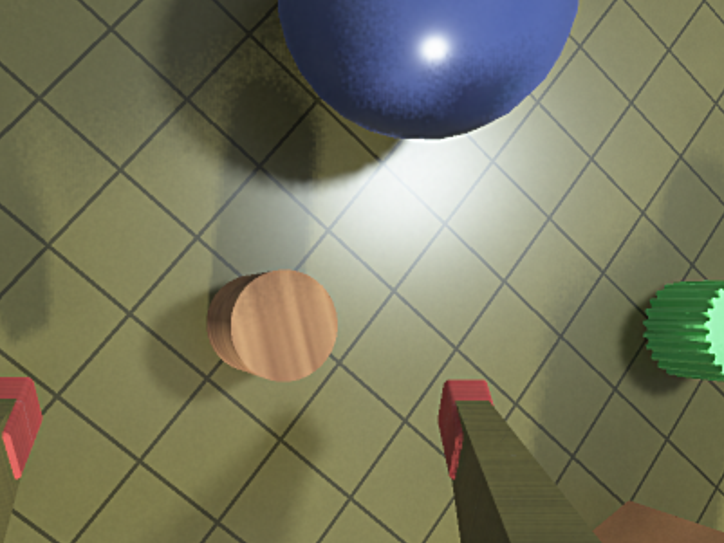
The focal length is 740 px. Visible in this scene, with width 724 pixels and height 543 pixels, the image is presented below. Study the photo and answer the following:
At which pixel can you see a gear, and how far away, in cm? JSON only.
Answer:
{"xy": [714, 331], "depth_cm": 20.9}

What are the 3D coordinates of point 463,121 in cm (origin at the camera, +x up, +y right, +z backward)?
(3.2, 2.1, -15.9)

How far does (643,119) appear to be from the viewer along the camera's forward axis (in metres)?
0.233

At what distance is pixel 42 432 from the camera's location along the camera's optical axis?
163 mm

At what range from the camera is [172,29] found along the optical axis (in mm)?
178

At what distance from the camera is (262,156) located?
185 millimetres

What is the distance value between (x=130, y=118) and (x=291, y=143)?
40 mm

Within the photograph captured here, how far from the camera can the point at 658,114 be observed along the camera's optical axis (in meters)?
0.235

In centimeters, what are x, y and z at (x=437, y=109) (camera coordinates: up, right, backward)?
(3.4, 1.5, -15.3)

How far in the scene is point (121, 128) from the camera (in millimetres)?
172

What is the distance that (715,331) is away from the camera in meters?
0.209

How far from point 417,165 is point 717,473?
13.5 cm

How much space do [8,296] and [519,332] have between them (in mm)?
133

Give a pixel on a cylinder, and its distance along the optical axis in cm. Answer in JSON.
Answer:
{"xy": [273, 325], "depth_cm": 15.7}

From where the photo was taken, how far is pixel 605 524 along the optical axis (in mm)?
218
